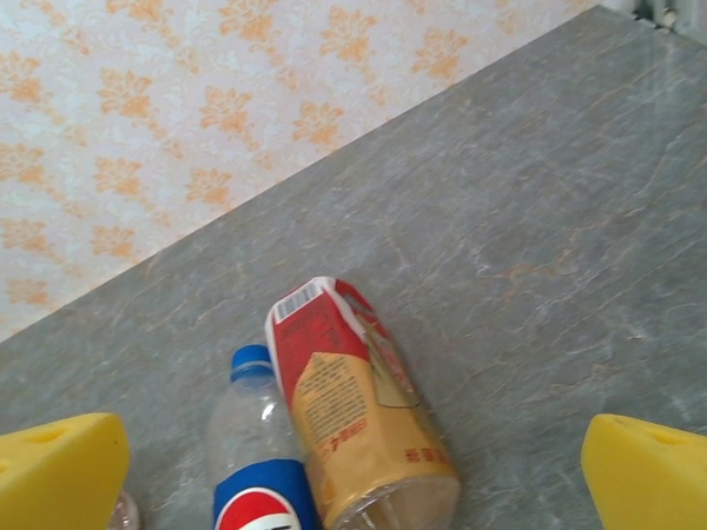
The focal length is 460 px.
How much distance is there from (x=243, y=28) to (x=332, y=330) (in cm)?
31.5

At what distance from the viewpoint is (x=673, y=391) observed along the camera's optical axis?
0.216 metres

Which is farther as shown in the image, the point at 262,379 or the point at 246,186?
the point at 246,186

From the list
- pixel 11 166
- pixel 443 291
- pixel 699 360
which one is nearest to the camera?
pixel 699 360

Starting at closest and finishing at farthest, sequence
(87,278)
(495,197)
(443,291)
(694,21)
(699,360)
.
1. (699,360)
2. (443,291)
3. (495,197)
4. (694,21)
5. (87,278)

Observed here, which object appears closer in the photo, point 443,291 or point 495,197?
point 443,291

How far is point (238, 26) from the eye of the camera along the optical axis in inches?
16.39

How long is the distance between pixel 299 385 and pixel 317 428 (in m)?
0.028

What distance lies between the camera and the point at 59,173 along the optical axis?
1.586 feet

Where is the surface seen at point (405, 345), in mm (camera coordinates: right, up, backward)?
(34, -53, -304)

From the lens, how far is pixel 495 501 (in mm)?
222

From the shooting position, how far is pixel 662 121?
31.8 cm

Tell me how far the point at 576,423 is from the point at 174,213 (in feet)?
1.525

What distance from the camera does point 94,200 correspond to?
0.510 metres

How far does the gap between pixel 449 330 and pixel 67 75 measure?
0.413 metres

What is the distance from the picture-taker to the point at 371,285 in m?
0.353

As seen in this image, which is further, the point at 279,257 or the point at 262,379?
the point at 279,257

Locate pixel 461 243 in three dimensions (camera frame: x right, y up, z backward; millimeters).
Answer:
(79, 16, -336)

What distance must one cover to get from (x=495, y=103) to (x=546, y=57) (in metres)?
0.069

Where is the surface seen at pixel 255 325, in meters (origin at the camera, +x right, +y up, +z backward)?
(-0.083, -0.051, -0.388)

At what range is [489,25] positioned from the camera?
447 mm

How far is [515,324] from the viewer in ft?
0.904

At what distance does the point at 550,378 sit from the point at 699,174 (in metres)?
0.161
